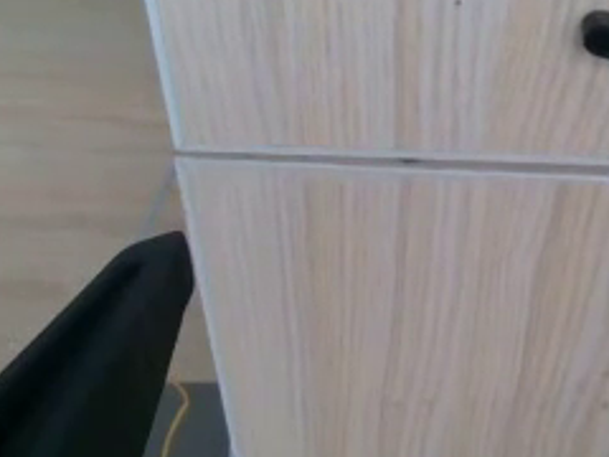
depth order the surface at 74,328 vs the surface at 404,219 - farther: The surface at 404,219
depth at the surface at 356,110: 336 millimeters
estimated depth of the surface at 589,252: 368 millimeters
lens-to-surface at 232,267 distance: 403 millimeters
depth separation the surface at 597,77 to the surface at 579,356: 102 millimeters
